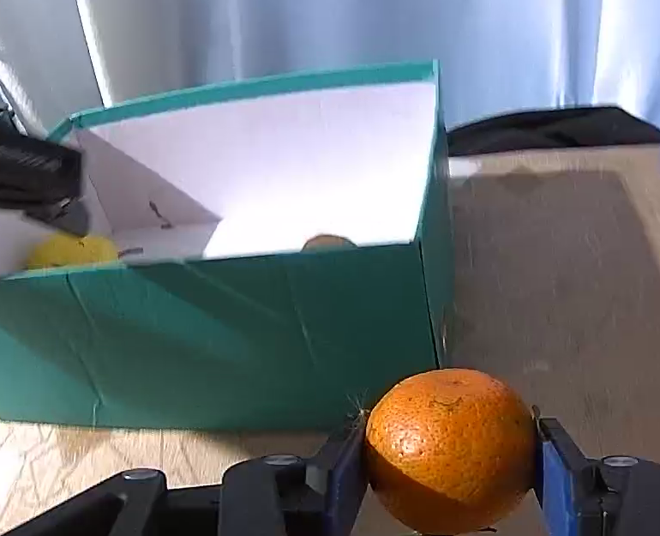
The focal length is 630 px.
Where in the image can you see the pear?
(74, 251)

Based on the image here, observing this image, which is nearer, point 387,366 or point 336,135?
point 387,366

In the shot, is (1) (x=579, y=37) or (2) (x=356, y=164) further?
(1) (x=579, y=37)

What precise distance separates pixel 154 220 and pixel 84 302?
23.7 centimetres

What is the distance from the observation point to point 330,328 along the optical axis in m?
0.26

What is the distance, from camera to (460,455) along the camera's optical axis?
0.12 m

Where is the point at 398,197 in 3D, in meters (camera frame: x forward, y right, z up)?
(0.455, 0.048, 0.050)

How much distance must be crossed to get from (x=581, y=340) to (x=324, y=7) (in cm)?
38.2

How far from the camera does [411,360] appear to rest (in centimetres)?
26.9

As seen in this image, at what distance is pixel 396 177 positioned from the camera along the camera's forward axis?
0.45 meters

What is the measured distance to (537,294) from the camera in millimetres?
359

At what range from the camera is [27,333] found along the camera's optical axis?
301mm

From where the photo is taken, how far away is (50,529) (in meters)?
0.08

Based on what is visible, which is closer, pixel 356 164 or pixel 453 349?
pixel 453 349

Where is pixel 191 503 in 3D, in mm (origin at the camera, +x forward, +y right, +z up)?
(91, -22, -35)

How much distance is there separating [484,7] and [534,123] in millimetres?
125

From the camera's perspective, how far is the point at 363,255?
0.785 ft

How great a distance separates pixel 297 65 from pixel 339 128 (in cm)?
18.1
